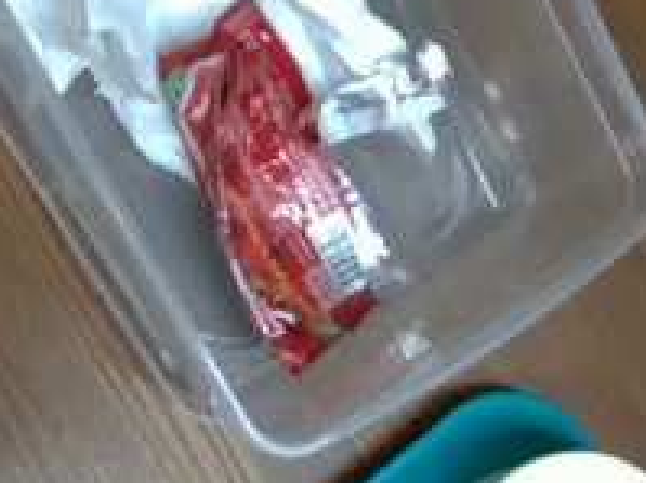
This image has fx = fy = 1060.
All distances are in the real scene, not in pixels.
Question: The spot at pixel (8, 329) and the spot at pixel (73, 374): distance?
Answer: 1.2 inches

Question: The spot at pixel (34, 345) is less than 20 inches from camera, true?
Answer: yes

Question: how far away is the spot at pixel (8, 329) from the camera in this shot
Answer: 15.8 inches

